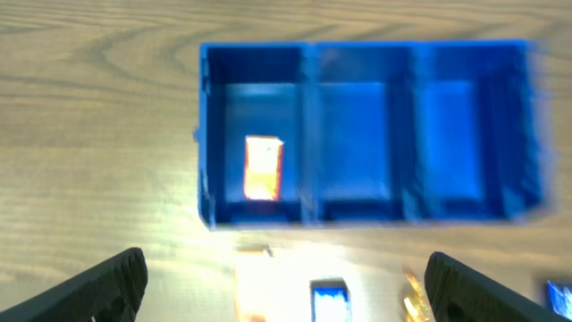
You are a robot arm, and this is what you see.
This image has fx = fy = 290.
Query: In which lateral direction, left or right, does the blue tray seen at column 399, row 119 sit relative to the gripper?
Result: Right
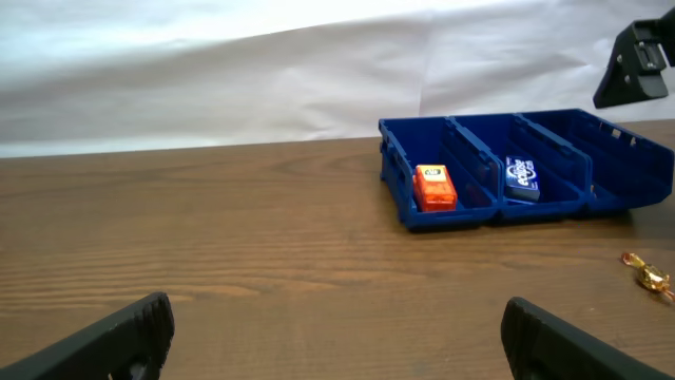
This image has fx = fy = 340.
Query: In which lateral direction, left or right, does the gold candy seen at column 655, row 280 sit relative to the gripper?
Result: Right
